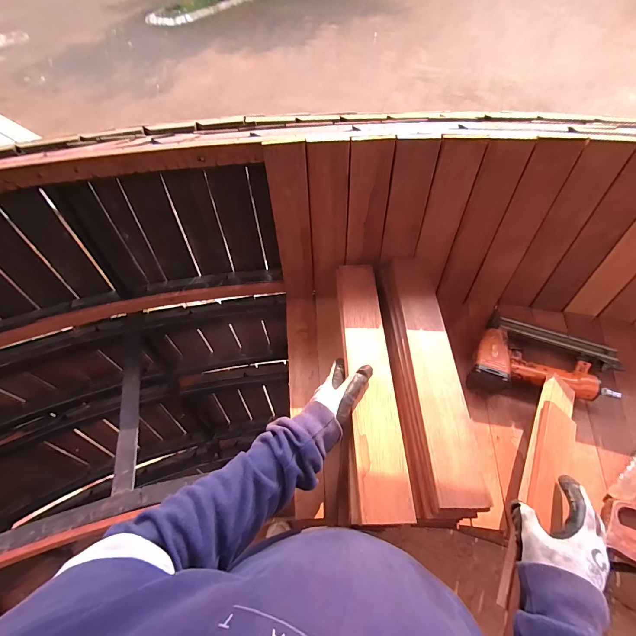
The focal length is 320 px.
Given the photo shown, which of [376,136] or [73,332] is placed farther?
[73,332]

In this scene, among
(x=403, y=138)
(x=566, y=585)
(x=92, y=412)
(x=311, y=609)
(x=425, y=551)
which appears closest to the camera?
(x=311, y=609)

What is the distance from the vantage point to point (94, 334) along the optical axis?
2.292 ft

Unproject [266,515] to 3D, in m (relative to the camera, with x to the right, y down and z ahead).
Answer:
(-0.060, 0.230, 0.376)

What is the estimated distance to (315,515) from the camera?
47.1cm

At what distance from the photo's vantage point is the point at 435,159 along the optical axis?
0.497 m

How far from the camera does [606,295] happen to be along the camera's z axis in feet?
2.056

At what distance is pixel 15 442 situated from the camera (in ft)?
2.753

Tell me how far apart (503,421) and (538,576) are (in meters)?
0.248

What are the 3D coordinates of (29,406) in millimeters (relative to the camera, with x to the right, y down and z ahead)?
(-726, 221, 809)

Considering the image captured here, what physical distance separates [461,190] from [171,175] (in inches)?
19.49

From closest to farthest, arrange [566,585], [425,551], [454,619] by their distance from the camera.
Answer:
1. [454,619]
2. [566,585]
3. [425,551]

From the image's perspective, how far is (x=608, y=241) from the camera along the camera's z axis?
1.823 ft

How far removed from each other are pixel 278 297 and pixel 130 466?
1.370 feet

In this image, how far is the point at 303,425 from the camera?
41.6 cm

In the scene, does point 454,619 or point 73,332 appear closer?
point 454,619

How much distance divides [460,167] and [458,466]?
436 millimetres

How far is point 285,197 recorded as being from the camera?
53.8 cm

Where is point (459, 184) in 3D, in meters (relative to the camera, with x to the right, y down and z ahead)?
(0.230, -0.216, 0.522)

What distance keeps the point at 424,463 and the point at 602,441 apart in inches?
12.96

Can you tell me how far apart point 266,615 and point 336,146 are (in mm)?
529

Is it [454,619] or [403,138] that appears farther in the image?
[403,138]

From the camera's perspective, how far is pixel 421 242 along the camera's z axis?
0.605 meters
